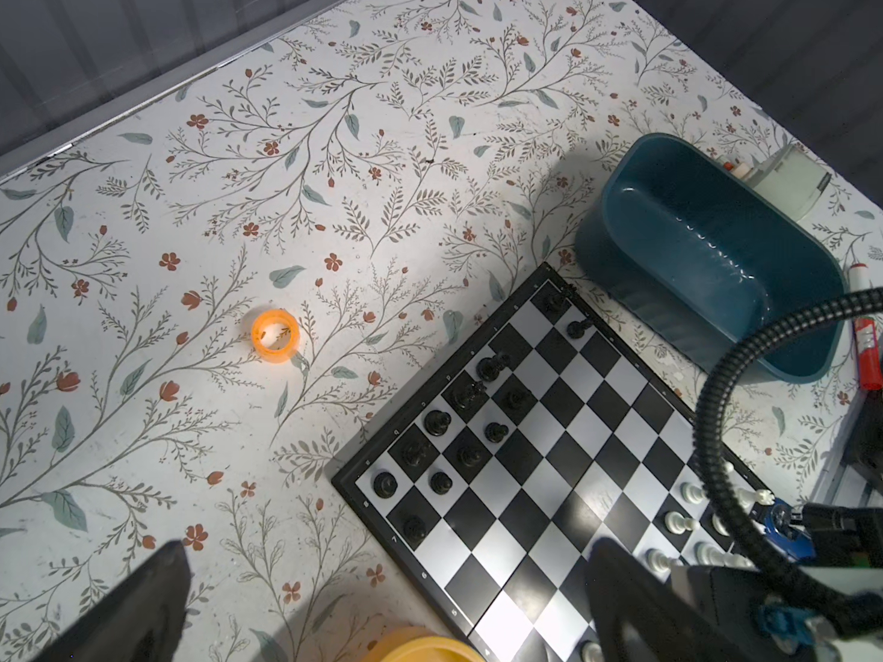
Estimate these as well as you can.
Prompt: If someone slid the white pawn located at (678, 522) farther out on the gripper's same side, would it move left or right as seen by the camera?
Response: right

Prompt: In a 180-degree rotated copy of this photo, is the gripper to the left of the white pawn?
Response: no

